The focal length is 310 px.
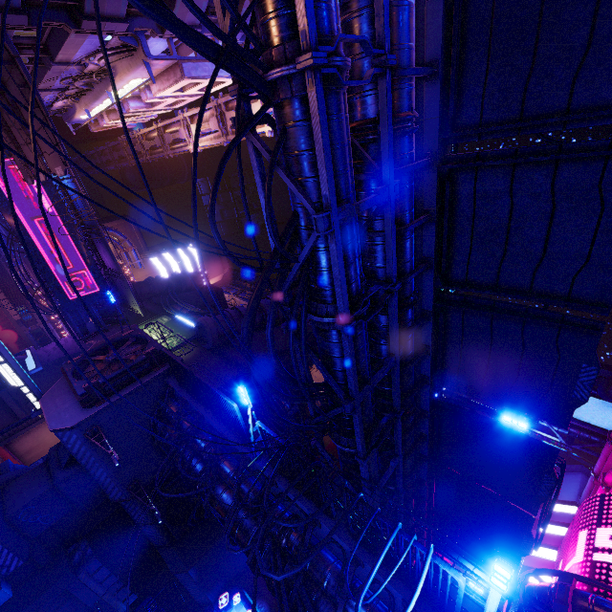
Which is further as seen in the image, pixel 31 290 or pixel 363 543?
pixel 31 290

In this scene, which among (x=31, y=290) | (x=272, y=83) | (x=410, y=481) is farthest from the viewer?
(x=31, y=290)

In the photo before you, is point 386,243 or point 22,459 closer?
point 386,243

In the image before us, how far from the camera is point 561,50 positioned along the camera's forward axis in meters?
6.29

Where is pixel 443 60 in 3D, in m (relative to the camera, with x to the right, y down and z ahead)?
(3.28, -5.87, 7.32)

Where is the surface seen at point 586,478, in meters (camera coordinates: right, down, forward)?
(29.41, 18.09, 32.06)

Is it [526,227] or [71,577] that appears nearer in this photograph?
[526,227]

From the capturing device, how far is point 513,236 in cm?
841

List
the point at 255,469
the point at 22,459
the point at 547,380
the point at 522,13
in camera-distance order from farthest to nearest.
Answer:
the point at 22,459
the point at 255,469
the point at 547,380
the point at 522,13

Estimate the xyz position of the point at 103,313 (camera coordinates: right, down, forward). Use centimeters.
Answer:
(-2175, 77, 3291)

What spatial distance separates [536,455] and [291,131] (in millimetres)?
13310

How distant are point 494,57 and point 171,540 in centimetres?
2908

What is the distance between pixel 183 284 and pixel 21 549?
27670 millimetres

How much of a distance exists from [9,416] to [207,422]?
2628cm

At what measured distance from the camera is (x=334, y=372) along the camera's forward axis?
8.62 m

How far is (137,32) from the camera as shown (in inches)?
464

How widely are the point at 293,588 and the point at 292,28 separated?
14033 mm

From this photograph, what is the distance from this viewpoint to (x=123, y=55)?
42.5 ft

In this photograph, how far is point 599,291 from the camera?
765 centimetres

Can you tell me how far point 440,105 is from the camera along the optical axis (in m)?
7.72

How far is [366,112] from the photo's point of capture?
725 cm

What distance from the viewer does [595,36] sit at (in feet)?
19.5

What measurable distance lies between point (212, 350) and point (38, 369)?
44.4 ft
